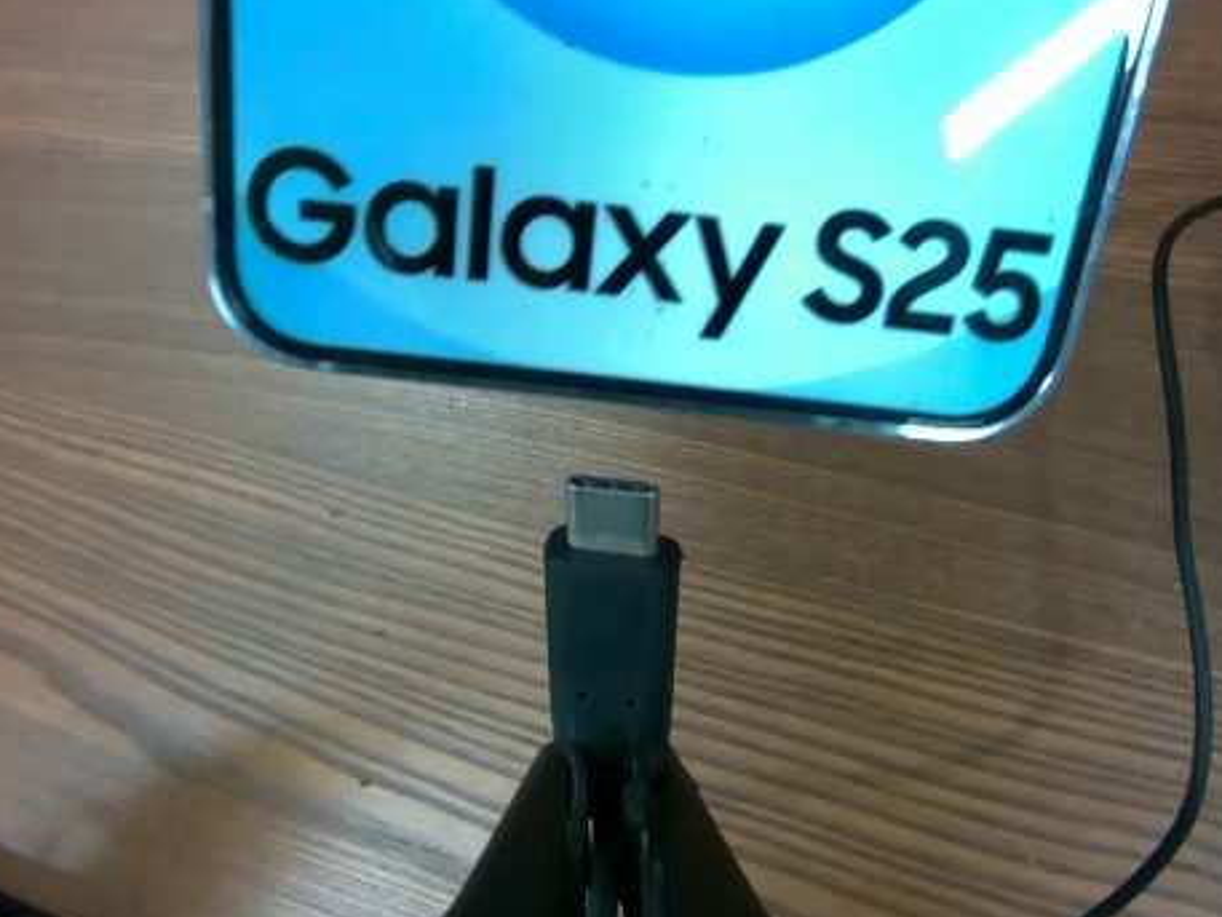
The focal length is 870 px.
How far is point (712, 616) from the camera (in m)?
0.32
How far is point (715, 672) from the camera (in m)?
0.31
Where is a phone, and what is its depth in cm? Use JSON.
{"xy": [715, 199], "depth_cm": 6.8}
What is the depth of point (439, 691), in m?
0.34
